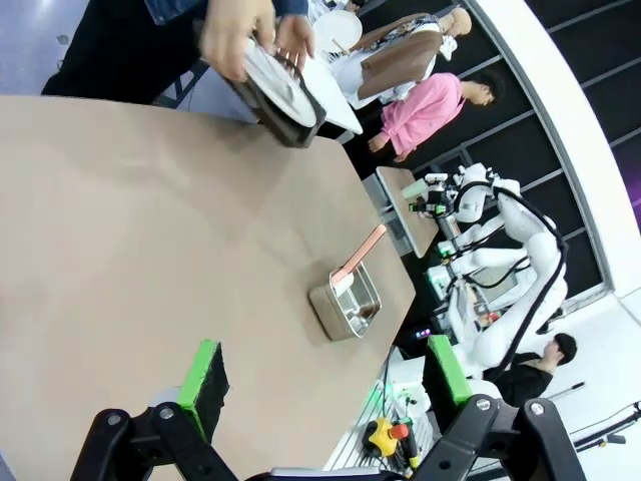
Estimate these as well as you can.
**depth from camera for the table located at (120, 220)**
Its depth is about 14.6 inches.

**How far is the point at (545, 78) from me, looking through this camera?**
122.4 inches from the camera.

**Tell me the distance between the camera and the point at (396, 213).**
That's 80.4 inches.

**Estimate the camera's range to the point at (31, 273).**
Somewhere near 10.1 inches.

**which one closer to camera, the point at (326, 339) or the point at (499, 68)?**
The point at (326, 339), by the look of it.

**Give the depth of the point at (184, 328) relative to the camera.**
Around 15.4 inches.

